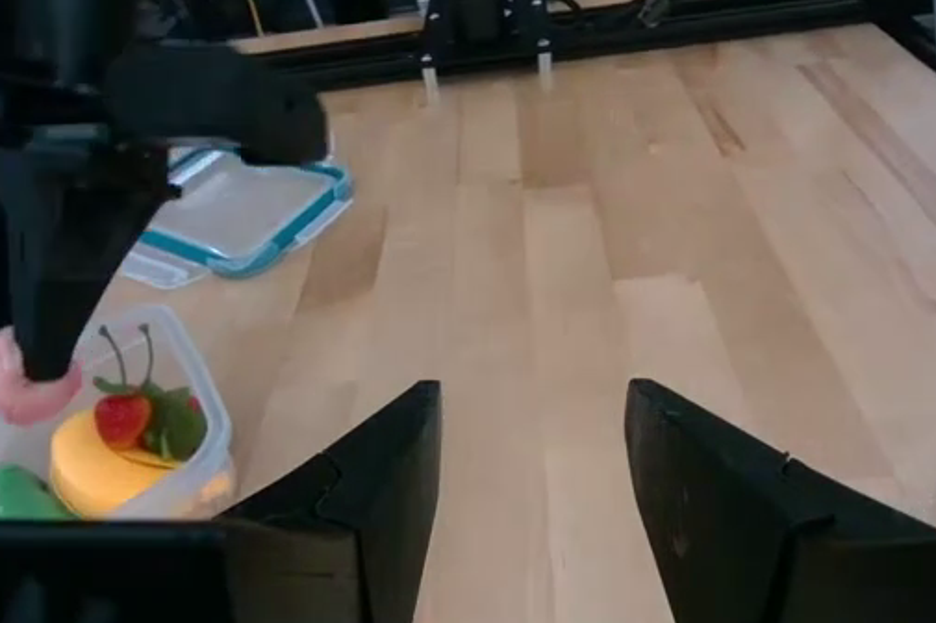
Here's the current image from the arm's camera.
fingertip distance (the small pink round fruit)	187 mm
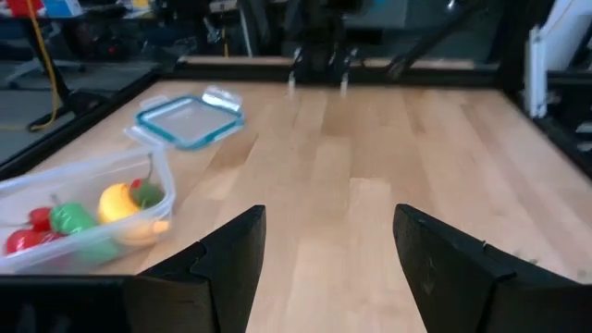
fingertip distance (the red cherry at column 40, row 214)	330 mm
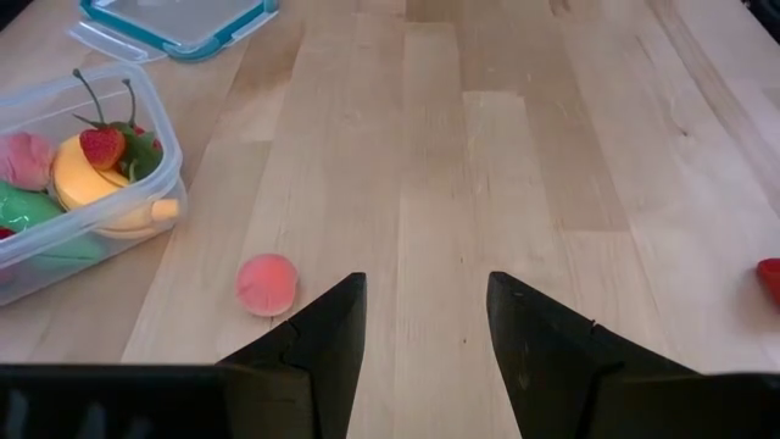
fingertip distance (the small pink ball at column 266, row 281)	119 mm
